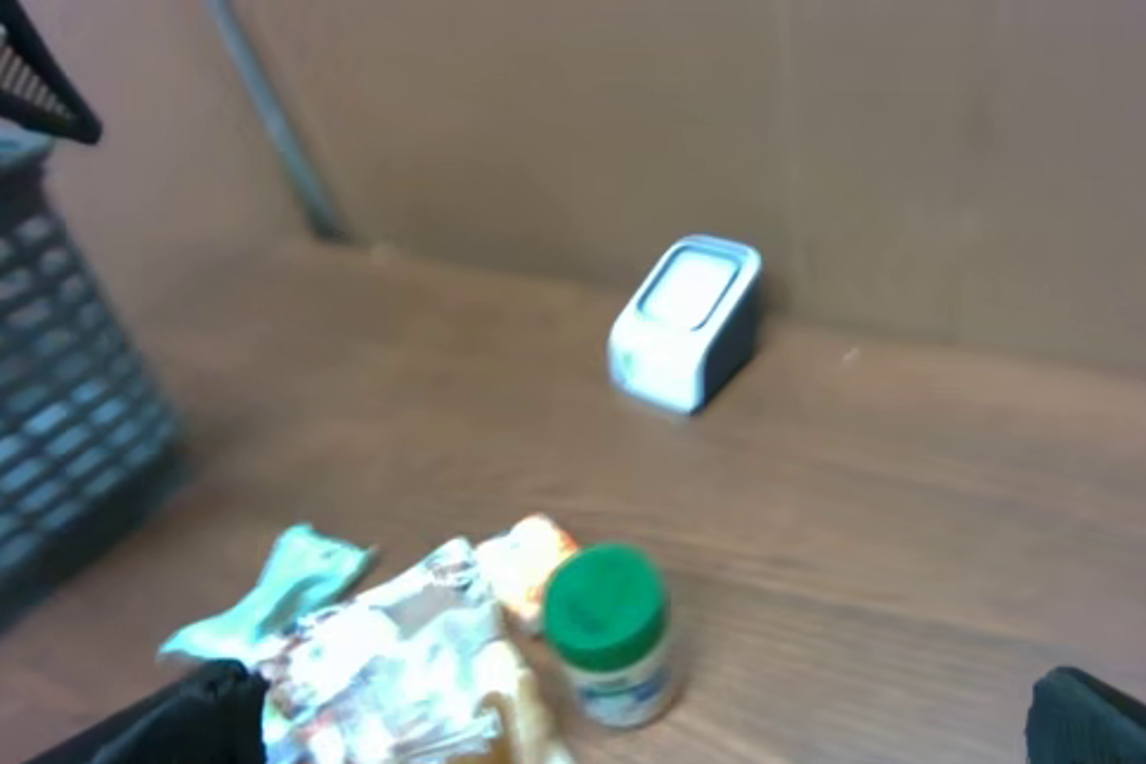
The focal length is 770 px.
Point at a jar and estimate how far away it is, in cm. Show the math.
Pixel: (606, 592)
Endpoints: (598, 545), (616, 726)
Size in the image = √((616 - 598)² + (726 - 545)²) = 182 px
Physical size ≈ 10.0 cm
Distance from the camera = focal length · physical size / size in the image = 770 · 10.0 / 182 = 42.3 cm
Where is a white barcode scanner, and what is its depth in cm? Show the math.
Pixel: (684, 327)
Endpoints: (640, 397), (748, 247)
Size in the image = √((748 - 640)² + (397 - 247)²) = 185 px
Physical size ≈ 15.0 cm
Distance from the camera = focal length · physical size / size in the image = 770 · 15.0 / 185 = 62.4 cm
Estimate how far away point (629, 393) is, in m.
0.657
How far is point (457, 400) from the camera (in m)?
0.690
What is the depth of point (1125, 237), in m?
0.517
